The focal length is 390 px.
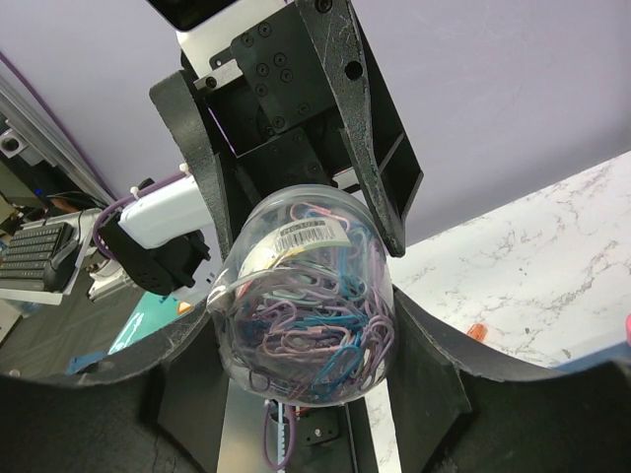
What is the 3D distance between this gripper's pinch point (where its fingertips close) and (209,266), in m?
0.41

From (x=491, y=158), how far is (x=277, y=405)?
2.150 feet

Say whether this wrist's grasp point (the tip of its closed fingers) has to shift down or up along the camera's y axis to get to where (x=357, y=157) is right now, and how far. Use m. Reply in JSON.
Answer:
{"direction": "up", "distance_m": 0.052}

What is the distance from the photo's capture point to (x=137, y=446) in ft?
0.21

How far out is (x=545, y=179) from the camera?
0.84 m

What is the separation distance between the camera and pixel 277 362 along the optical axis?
10.5 centimetres

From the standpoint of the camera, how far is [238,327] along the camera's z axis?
0.11 m

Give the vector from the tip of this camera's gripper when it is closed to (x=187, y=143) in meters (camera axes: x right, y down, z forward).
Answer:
(-0.059, -0.067, 0.038)

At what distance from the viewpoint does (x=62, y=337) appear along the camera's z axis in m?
3.06

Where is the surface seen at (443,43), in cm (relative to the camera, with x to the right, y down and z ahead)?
(22.3, -33.4, 66.0)

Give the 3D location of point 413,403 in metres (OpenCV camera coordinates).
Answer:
(0.025, 0.042, 0.096)

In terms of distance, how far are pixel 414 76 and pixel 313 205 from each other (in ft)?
2.13

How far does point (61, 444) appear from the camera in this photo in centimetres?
4.9

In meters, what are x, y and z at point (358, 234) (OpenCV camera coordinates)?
(0.014, -0.001, 0.122)

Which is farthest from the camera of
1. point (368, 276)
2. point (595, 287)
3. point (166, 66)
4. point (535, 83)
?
point (535, 83)

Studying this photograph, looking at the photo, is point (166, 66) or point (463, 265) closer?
point (166, 66)

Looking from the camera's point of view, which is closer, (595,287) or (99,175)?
(595,287)

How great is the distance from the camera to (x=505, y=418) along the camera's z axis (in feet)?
0.17

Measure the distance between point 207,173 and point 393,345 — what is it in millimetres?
119

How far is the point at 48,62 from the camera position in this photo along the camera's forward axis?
0.63m

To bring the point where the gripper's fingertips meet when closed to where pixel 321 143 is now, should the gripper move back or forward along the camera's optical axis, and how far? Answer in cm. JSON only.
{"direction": "forward", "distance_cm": 6.8}

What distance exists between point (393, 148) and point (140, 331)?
3.608ft

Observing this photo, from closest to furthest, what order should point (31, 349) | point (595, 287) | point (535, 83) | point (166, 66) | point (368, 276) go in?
1. point (368, 276)
2. point (595, 287)
3. point (166, 66)
4. point (535, 83)
5. point (31, 349)

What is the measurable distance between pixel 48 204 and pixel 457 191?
2.745ft

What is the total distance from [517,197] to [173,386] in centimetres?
93.7

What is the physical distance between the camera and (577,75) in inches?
27.85

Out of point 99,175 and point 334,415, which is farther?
point 99,175
